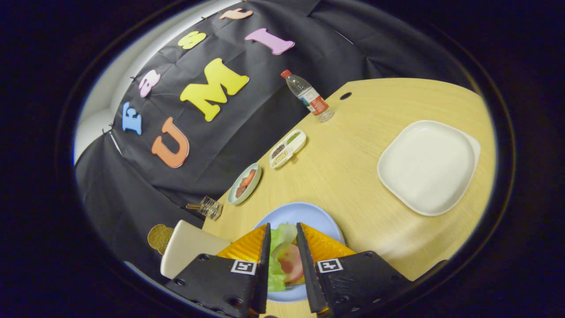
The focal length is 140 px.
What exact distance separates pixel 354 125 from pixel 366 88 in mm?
258

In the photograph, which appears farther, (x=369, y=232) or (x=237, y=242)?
(x=369, y=232)

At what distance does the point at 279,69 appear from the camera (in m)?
0.623

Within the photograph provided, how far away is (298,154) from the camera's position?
1.486 ft

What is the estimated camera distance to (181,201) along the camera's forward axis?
790 mm

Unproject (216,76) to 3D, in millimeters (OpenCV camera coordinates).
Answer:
(-403, -555, 588)

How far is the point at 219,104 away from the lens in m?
0.664

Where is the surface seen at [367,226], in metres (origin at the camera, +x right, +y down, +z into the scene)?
(0.106, 0.098, 0.143)

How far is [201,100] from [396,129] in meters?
0.887

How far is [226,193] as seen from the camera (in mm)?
766

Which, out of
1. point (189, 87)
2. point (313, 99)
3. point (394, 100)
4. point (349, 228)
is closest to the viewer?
point (349, 228)

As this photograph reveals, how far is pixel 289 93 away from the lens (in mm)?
693

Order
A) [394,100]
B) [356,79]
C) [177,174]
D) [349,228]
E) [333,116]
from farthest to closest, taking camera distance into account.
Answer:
[177,174], [356,79], [333,116], [394,100], [349,228]

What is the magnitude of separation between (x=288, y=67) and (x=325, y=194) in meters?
0.768

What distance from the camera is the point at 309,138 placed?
475 millimetres

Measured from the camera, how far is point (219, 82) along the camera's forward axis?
61.0cm

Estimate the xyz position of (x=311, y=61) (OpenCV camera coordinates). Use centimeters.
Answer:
(14.4, -66.9, 61.5)

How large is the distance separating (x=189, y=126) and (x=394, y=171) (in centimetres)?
93.4

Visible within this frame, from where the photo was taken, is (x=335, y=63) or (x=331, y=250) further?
(x=335, y=63)

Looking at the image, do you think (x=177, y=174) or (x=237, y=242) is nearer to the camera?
(x=237, y=242)

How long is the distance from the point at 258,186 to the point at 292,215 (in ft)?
0.936

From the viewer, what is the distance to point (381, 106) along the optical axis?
0.926 feet

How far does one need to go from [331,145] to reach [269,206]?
0.243 metres
